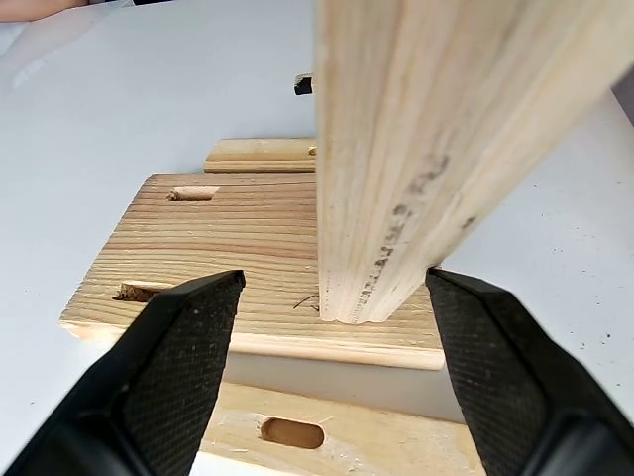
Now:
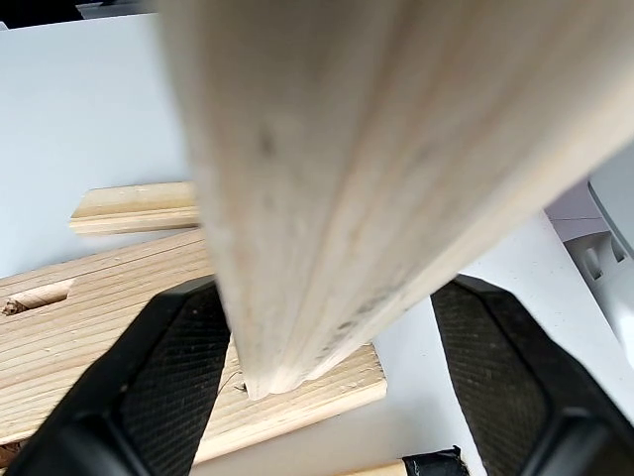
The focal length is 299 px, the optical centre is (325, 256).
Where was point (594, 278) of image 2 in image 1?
out of view
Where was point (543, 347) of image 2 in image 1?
on the gripper
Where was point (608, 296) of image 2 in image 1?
out of view
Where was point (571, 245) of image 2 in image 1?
out of view
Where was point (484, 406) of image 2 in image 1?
on the gripper
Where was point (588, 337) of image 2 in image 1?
out of view
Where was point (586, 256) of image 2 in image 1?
out of view
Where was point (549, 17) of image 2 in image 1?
out of view
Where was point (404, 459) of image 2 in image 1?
hidden
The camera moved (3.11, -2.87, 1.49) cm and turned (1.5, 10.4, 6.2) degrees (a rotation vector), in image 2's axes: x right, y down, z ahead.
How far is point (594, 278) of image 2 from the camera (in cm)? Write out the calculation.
Match in image 1: out of view, so can't triangulate
Estimated depth ≈ 21.8 cm
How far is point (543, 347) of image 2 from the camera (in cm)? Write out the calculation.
Match in image 1: it moves with the camera, so can't triangulate
Estimated depth ≈ 5.7 cm
